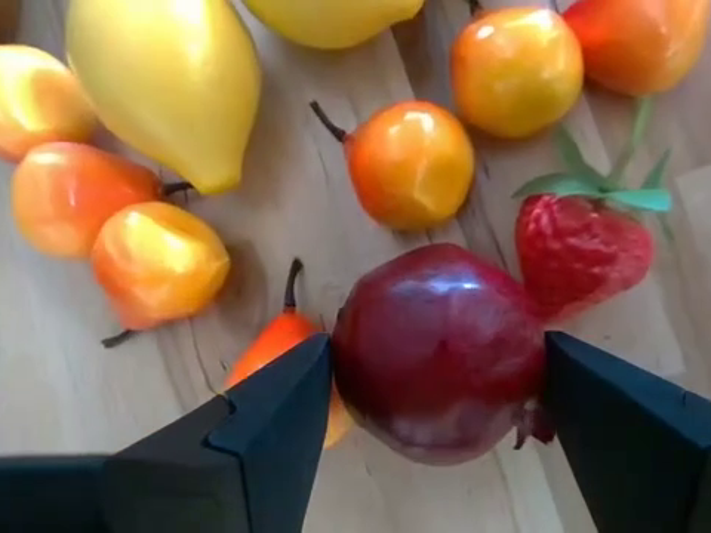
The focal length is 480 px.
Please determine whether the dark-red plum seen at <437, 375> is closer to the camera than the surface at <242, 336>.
yes

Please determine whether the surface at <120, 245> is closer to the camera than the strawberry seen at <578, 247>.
no

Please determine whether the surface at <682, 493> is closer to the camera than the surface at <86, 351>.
yes

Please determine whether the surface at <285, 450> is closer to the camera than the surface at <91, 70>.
yes

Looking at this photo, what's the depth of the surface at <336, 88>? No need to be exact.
0.14 m

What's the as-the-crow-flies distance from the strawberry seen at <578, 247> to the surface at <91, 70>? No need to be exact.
0.12 m

